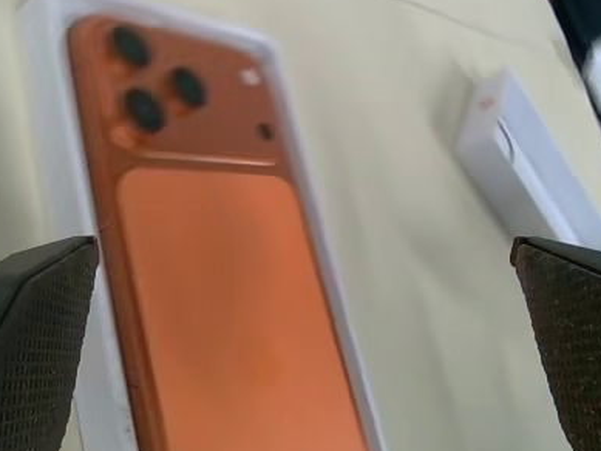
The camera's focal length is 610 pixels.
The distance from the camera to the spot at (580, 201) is 466 millimeters.
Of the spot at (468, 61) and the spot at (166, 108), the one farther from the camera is the spot at (468, 61).
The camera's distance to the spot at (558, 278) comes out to 92 millimeters.
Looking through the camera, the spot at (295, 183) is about 212 millimeters away.
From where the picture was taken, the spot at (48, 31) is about 161 millimeters away.
